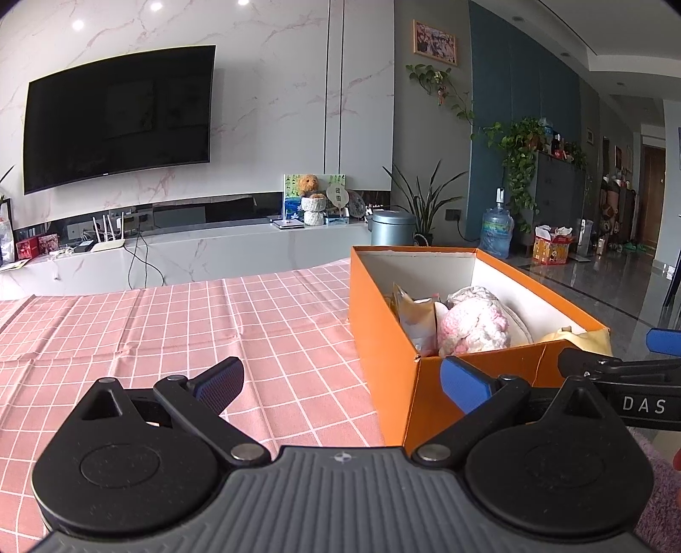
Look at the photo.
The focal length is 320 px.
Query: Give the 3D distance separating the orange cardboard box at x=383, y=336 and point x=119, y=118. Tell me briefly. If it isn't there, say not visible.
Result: Straight line: 1.79 meters.
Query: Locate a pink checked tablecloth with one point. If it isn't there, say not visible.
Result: x=170, y=315
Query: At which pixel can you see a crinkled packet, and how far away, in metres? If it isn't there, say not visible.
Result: x=415, y=315, 0.32 meters
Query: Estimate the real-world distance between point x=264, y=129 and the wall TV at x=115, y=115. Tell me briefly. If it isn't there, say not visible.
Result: Around 0.89 meters, point to point.
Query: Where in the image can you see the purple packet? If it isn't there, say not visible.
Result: not visible
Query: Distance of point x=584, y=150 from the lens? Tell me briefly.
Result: The depth is 2.79 meters.
